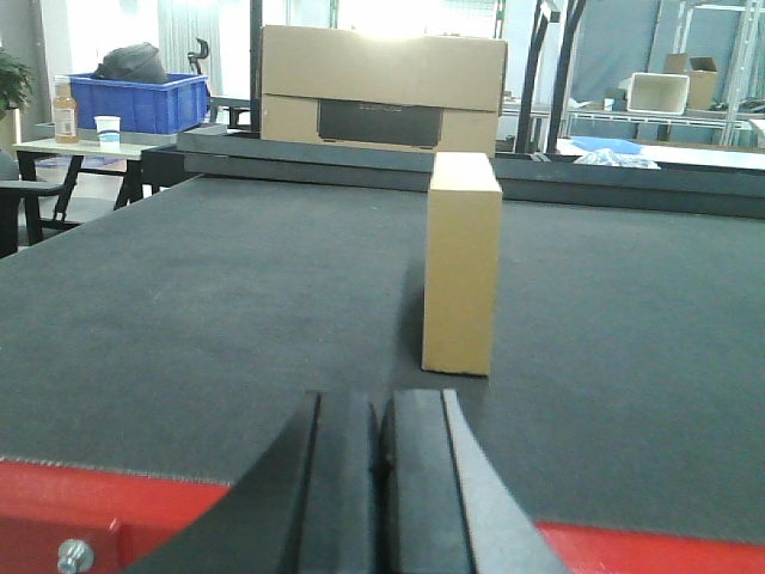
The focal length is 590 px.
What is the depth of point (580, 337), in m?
0.563
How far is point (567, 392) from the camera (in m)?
0.462
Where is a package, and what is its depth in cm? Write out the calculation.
Location: (336, 86)
Edge pixels: (261, 82), (500, 98)
Apparent span = √((500 − 261)² + (98 − 82)²) = 240 px
Physical span ≈ 45.7 cm
Depth = focal length × physical span ÷ apparent span = 590 × 45.7 ÷ 240 = 112.3 cm
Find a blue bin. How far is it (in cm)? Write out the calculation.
Location: (173, 107)
Edge pixels: (138, 82), (138, 130)
Apparent span = 130 − 82 = 48 px
Physical span ≈ 14.3 cm
Depth = focal length × physical span ÷ apparent span = 590 × 14.3 ÷ 48 = 175.8 cm
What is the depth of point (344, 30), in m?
1.111
